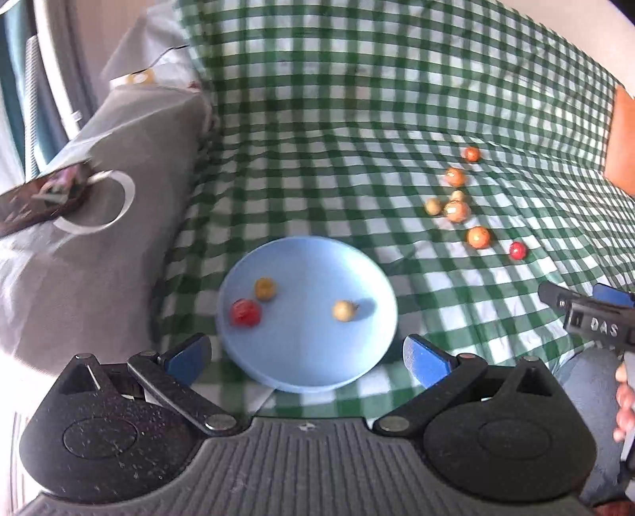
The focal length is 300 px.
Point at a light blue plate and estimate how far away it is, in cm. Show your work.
Position in the image: (310, 357)
Edges: (216, 314), (397, 314)
Apparent size = 397 - 216 = 181 px
Real size ~ 19.5 cm
Depth = focal length * real size / apparent size = 300 * 19.5 / 181 = 32.3 cm
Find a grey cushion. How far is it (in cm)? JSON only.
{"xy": [99, 258], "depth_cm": 21.9}
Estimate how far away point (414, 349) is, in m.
0.124
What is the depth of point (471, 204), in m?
0.483
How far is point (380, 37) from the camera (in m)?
0.501
